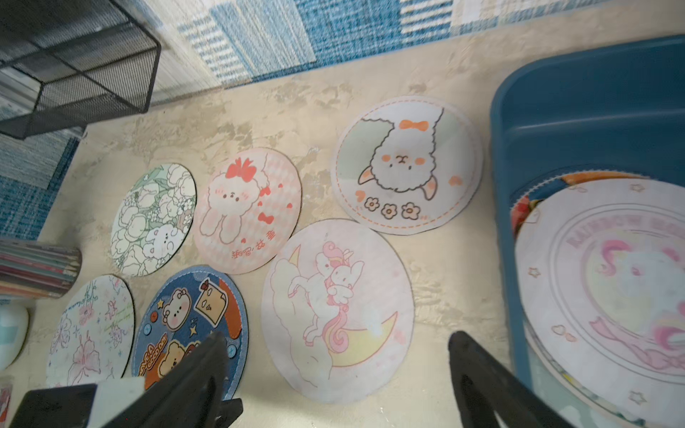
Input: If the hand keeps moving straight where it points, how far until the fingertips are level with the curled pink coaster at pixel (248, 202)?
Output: approximately 25.6 cm
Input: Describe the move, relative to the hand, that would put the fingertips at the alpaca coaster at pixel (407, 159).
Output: right: 8.4 cm, up: 0.9 cm, forward: 23.3 cm
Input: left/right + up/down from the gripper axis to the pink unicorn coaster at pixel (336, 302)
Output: left: 0.4 cm, down: 12.0 cm
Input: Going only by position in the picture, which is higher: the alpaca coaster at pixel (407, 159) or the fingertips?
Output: the alpaca coaster at pixel (407, 159)
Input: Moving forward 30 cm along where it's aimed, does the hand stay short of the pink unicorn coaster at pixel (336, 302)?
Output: no
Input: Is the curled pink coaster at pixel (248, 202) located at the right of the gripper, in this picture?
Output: no
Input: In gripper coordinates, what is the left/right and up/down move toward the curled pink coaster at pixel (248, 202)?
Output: left: 13.4 cm, down: 5.8 cm
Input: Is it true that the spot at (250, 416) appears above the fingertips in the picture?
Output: no
